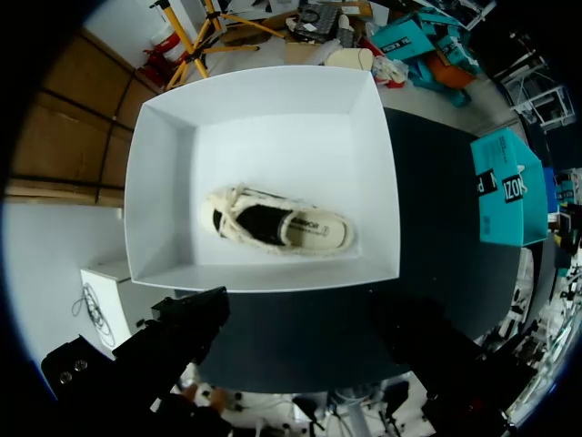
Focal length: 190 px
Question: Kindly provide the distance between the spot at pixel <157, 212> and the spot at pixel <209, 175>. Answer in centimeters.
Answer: 12.5

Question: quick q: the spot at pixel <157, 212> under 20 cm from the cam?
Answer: no

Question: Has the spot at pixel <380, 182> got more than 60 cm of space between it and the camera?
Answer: no

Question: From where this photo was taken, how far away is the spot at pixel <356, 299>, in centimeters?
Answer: 35.0

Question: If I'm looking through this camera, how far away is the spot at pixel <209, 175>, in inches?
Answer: 13.2

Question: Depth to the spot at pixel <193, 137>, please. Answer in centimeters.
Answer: 33.3

